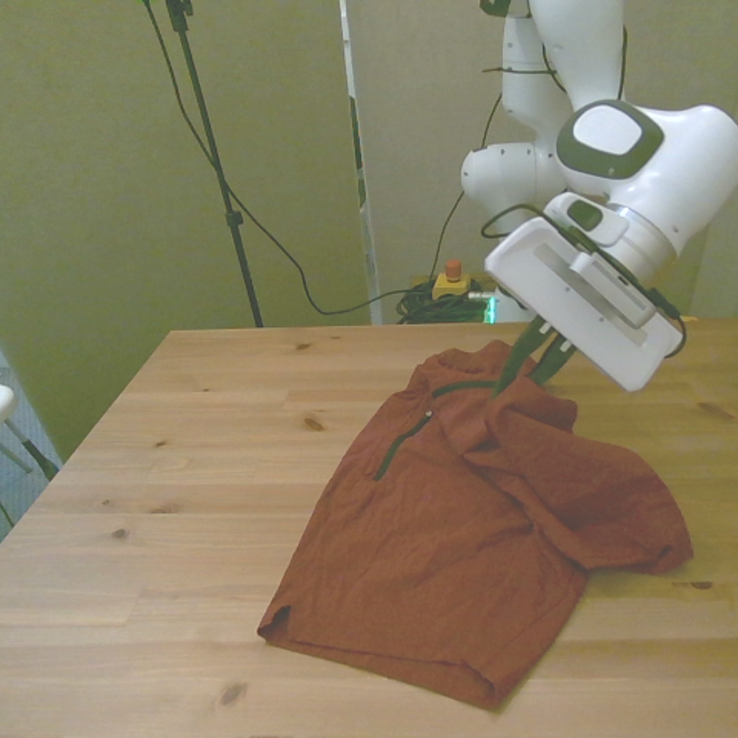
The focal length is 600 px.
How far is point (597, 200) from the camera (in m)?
0.62
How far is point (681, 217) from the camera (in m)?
0.55
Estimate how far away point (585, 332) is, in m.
0.58
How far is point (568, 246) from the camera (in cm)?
56.3
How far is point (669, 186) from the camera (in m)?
0.55
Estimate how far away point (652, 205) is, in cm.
54.8
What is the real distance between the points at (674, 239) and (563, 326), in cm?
12.7
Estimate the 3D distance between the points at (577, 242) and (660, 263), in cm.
7.9
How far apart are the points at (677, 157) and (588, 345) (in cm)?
18.8
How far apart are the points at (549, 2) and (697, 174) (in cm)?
29.0
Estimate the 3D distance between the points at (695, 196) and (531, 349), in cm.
20.3
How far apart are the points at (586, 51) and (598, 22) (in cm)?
3.2
